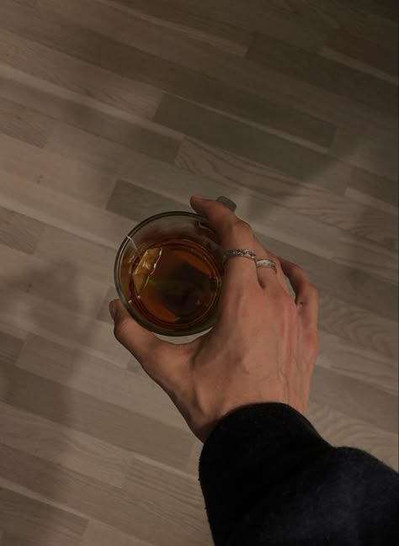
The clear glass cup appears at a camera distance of 468 mm.
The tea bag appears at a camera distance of 468 mm.
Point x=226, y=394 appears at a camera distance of 409 mm.
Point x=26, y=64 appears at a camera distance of 627 mm.
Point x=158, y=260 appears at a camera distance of 472 mm.
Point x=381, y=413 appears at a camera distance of 632 mm.
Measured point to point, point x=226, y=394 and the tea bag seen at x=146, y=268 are 107 mm apart.
